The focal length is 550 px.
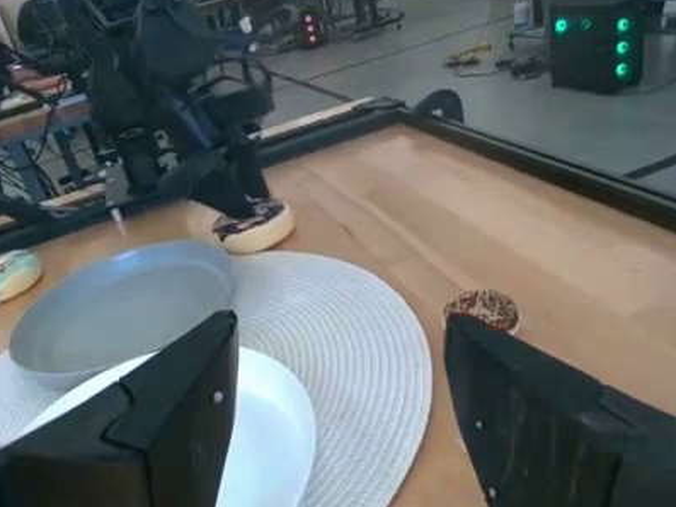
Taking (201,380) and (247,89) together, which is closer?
(201,380)

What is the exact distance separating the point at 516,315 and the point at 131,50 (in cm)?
37.5

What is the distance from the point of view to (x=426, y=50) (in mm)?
4279

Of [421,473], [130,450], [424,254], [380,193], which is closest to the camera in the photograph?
[130,450]

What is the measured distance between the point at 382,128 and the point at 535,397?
0.75 meters

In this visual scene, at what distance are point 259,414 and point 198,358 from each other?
261mm

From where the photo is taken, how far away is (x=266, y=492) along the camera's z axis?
0.28 metres

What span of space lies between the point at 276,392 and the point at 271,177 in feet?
1.39

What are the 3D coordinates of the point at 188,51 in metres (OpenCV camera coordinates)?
(-0.124, -0.166, 0.446)

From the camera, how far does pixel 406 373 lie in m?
0.35

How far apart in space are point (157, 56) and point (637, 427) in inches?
17.61

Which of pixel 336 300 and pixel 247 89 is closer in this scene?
pixel 336 300

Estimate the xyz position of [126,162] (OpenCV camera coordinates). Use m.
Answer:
(-0.270, -0.117, 0.687)

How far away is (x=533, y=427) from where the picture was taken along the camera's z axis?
78mm

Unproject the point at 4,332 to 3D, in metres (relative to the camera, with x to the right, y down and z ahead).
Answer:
(-0.317, 0.075, 0.502)

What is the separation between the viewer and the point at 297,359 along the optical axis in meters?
0.38

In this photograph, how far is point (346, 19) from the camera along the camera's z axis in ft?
15.70

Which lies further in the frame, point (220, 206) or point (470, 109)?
point (470, 109)

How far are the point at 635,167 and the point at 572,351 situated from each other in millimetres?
2236

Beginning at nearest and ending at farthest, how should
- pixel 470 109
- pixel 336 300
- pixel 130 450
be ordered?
pixel 130 450
pixel 336 300
pixel 470 109

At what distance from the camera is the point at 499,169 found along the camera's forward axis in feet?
1.95

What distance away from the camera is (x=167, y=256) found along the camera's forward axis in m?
0.53

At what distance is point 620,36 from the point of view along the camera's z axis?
297.0 cm
